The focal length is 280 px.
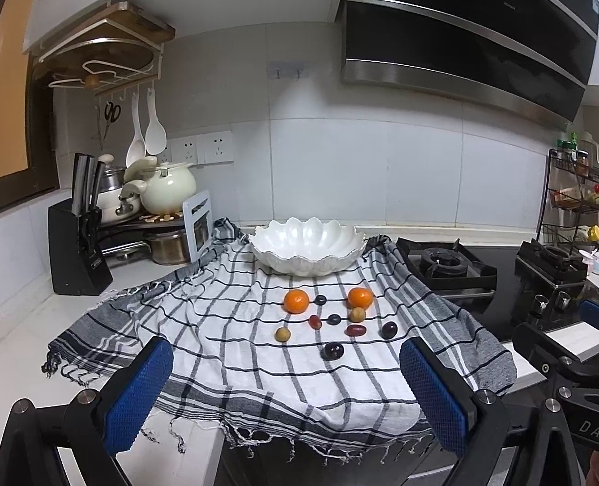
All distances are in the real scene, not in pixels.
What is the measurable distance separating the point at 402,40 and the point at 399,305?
607 mm

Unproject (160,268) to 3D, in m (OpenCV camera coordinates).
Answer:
(-0.366, 0.064, 0.659)

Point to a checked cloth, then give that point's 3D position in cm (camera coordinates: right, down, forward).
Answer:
(244, 358), at (-7.9, 16.8, 36.9)

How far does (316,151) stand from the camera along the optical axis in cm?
74.5

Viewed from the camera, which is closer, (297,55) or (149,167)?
(149,167)

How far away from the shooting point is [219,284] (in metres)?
0.578

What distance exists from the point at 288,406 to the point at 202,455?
12.1 cm

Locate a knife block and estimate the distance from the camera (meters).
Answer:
(76,247), 0.461 meters

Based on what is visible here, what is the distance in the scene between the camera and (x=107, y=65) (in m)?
0.411

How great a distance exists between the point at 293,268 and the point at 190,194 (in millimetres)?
345

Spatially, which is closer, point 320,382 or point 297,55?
point 320,382

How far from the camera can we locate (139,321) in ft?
1.432

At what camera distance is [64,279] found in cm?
48.8

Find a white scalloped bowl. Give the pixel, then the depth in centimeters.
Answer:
(308, 246), 75.7 centimeters

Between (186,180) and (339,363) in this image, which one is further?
(186,180)

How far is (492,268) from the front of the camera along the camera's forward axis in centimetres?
49.0

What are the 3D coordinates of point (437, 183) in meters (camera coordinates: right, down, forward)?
(0.430, -0.191, 0.768)

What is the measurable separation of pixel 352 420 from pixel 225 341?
0.229m

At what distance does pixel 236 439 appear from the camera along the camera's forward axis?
288 mm

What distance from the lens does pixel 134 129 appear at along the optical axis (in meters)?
0.613
